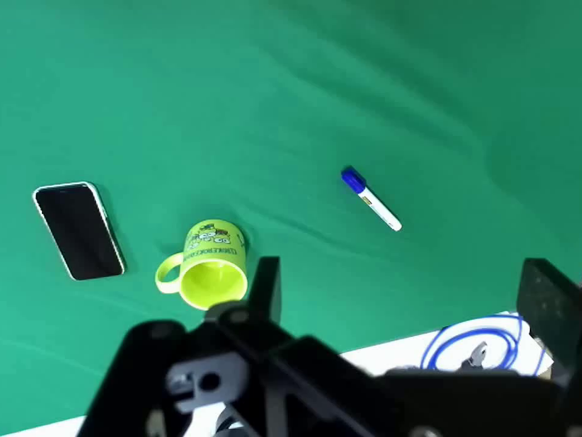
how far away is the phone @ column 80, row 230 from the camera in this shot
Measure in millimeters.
Approx. 615 mm
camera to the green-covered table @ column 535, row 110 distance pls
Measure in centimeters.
Approx. 60.7 cm
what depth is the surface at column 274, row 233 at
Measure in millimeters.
Approx. 661 mm
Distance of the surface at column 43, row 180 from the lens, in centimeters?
Approx. 57.5 cm
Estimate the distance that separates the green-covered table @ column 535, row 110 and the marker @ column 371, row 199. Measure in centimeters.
Approx. 26.3 cm
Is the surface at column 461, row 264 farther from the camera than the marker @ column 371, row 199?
Yes
